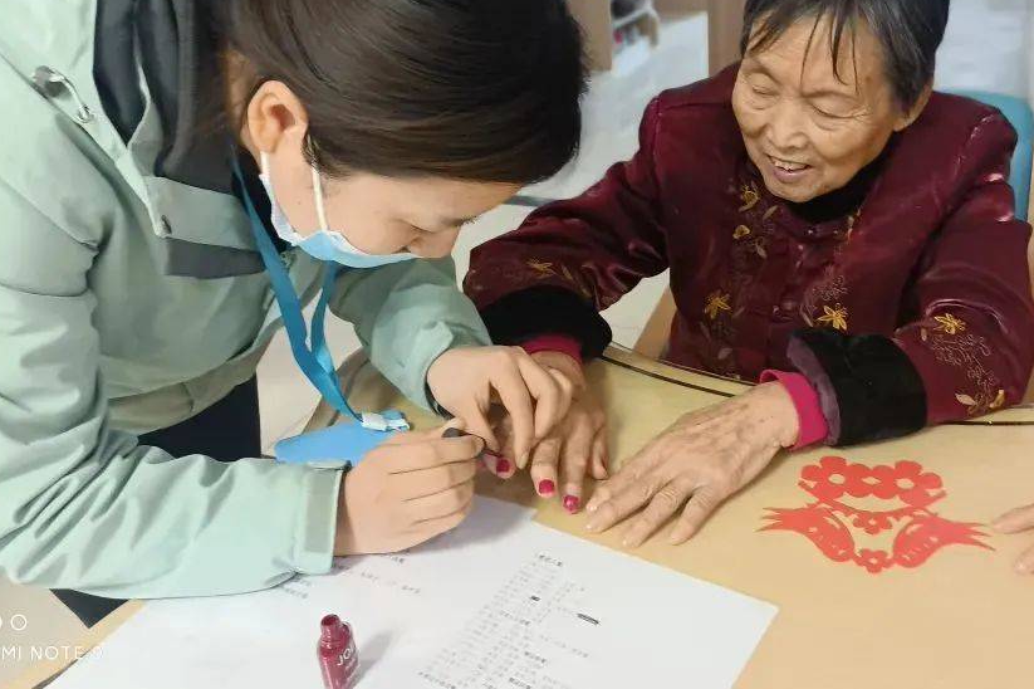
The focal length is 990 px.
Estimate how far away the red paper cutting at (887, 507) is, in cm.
80.0
